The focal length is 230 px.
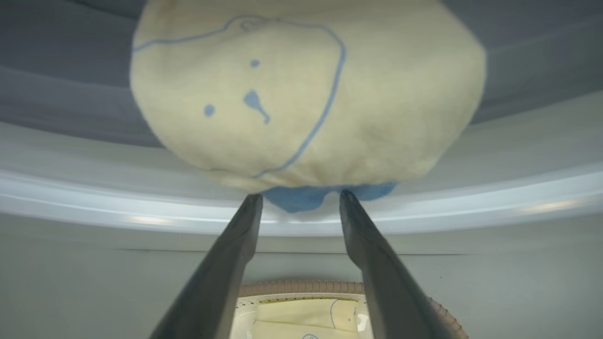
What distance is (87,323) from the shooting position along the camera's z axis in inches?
11.82

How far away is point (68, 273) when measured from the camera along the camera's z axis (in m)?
0.326

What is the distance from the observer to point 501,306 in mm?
324

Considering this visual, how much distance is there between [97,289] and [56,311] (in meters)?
0.065

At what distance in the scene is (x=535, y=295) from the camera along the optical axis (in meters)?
0.331

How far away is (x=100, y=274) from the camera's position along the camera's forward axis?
326 mm

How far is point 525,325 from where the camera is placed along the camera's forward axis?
1.030 ft

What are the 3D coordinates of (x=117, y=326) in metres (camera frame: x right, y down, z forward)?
(-0.250, 0.222, 0.300)

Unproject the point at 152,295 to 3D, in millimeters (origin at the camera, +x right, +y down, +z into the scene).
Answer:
(-206, 185, 315)

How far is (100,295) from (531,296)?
0.637 metres

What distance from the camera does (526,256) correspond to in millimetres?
355

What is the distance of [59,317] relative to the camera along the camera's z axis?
0.989 feet

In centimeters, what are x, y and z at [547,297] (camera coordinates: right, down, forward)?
(38.0, 20.7, 33.0)

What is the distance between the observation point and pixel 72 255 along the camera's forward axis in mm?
336
